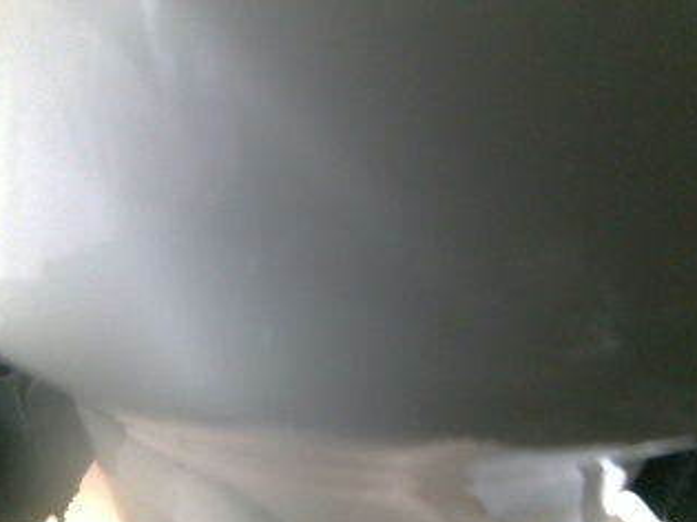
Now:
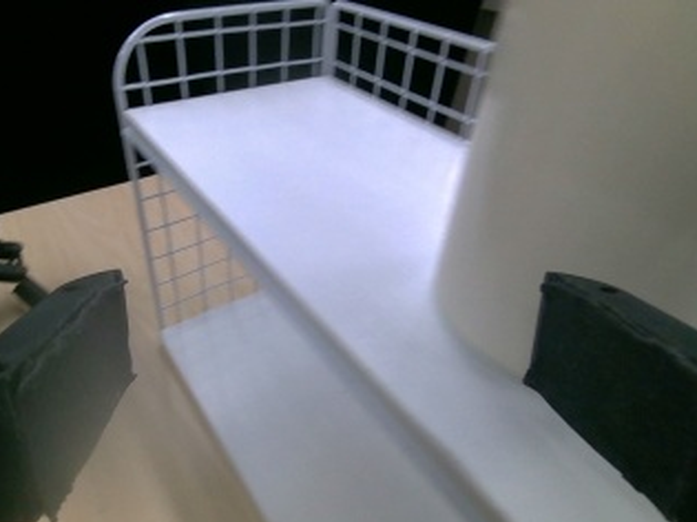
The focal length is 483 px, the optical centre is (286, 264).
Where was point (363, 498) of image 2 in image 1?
out of view
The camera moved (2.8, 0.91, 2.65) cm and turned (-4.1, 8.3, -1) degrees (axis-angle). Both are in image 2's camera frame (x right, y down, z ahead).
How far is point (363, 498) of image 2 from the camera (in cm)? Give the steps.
Match in image 1: out of view, so can't triangulate
Estimated depth ≈ 30.0 cm
